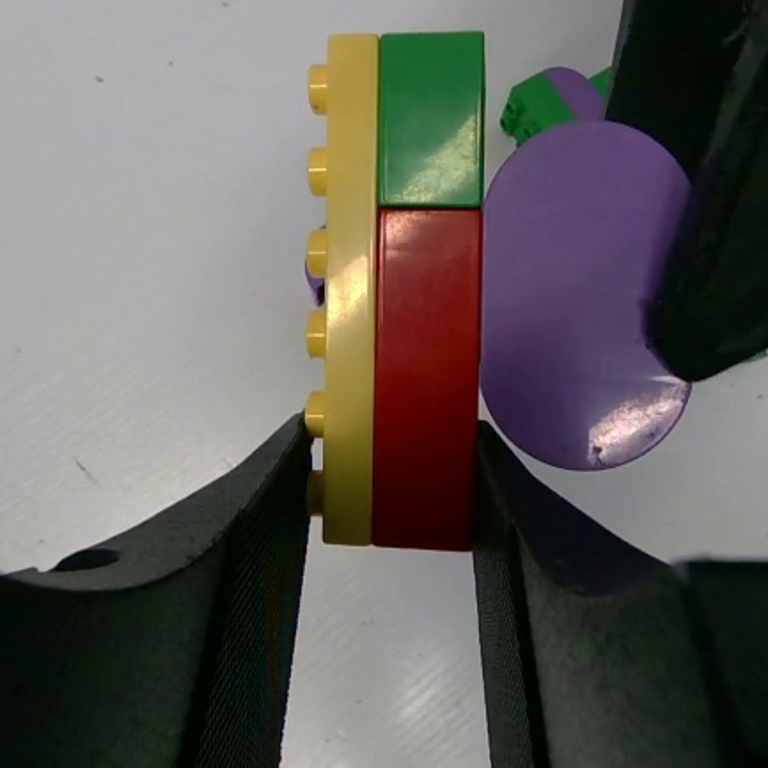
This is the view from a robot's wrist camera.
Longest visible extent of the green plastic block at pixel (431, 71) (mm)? approximately 31 mm
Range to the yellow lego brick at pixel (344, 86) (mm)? approximately 128 mm
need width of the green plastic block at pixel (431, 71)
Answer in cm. approximately 1.9 cm
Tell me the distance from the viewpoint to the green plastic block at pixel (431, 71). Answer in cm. approximately 12.6 cm
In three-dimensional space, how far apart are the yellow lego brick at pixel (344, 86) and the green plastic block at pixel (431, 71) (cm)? approximately 1.6 cm
